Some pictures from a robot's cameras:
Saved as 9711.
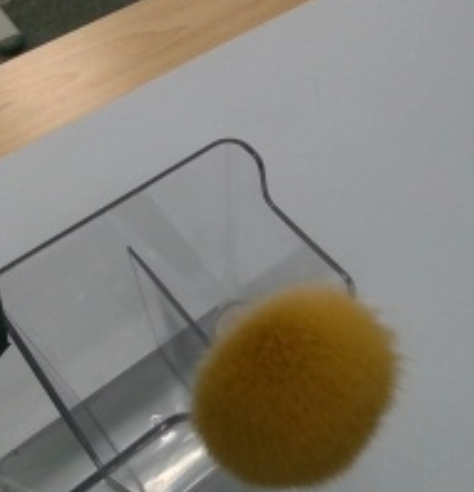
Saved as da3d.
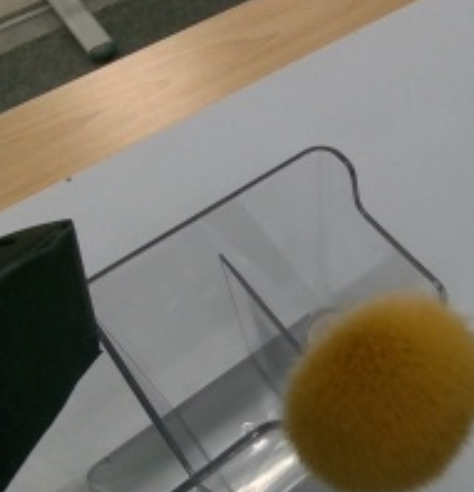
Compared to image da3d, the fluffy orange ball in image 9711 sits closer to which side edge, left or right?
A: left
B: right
A

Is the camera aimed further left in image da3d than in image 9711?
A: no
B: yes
B

